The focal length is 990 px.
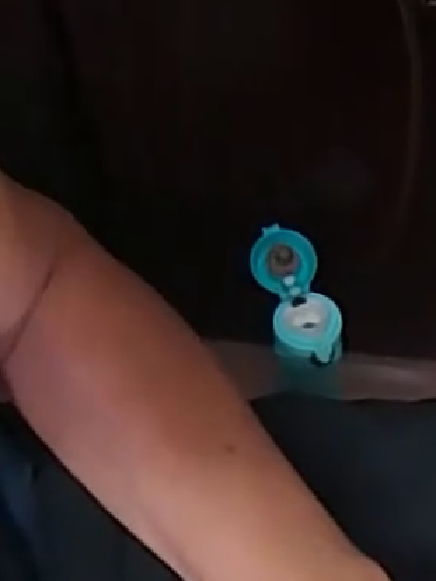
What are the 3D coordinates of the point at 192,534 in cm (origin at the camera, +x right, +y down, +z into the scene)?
(-0.9, 9.3, 38.1)

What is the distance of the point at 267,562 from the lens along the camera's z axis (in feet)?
1.19

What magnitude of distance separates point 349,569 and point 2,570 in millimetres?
195

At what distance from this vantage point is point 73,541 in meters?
0.51

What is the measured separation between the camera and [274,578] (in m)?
0.36

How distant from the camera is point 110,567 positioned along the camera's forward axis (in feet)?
1.65

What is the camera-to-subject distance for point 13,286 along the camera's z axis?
1.372ft

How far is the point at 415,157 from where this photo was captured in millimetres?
821

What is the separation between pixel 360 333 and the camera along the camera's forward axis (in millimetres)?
983

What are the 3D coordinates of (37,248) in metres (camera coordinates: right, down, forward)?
(-0.076, -0.018, 0.427)

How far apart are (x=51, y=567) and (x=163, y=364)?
0.15m

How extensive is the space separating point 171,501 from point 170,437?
2.5 cm

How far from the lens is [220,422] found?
40.2cm

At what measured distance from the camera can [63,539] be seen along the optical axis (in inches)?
20.12

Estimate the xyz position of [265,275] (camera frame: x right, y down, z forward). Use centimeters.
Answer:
(4.4, -1.4, 90.5)
